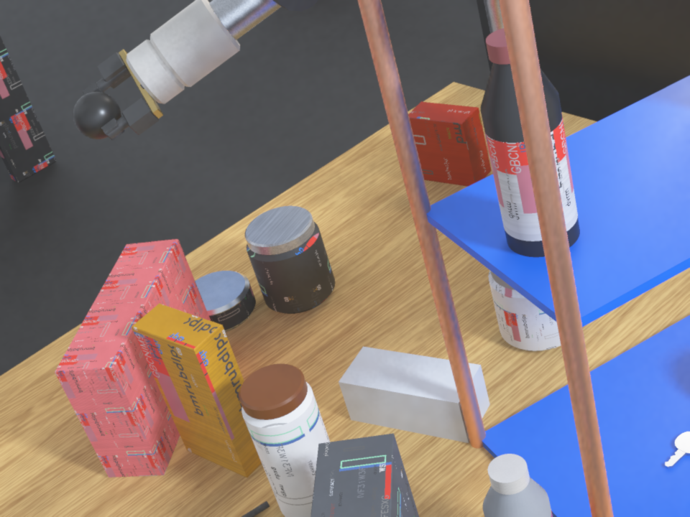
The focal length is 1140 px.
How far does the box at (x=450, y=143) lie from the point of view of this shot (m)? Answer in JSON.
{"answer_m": 1.43}
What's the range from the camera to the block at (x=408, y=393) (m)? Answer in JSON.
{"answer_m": 1.08}
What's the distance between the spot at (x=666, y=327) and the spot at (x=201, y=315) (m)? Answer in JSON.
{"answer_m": 0.50}
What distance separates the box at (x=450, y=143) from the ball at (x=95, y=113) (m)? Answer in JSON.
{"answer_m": 0.55}
